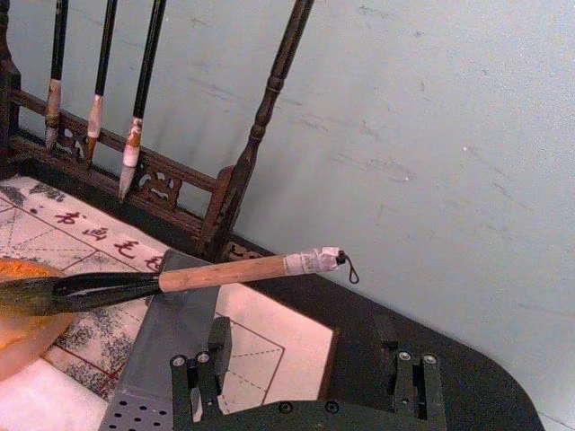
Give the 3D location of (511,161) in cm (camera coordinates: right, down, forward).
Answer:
(22.5, -5.5, 34.9)

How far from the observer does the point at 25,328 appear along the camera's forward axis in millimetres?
233

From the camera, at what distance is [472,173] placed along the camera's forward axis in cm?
36.4

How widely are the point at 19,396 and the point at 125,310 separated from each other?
89mm

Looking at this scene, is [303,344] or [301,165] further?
[301,165]

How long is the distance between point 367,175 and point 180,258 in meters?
0.226

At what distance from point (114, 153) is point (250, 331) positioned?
0.313m

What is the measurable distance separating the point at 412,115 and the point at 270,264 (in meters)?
0.240

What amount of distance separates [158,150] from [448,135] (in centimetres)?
34.6

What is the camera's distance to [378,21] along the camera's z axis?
0.339 metres

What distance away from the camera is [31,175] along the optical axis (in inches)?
15.99

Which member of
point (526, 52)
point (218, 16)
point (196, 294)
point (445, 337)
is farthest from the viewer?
point (445, 337)

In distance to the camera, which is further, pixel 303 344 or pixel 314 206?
pixel 314 206

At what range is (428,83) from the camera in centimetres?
34.6

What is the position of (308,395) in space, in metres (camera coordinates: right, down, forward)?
(0.019, 0.145, 0.283)

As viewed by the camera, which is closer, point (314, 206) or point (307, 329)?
point (307, 329)

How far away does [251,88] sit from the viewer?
0.397 m

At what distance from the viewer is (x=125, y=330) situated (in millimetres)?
274

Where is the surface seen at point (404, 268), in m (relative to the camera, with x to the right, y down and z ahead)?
(0.142, 0.063, 0.420)

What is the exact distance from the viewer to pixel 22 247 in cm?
31.2

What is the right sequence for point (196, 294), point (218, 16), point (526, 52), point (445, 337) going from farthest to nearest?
point (445, 337)
point (218, 16)
point (526, 52)
point (196, 294)

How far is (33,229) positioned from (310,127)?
296 mm

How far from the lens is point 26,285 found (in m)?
0.231
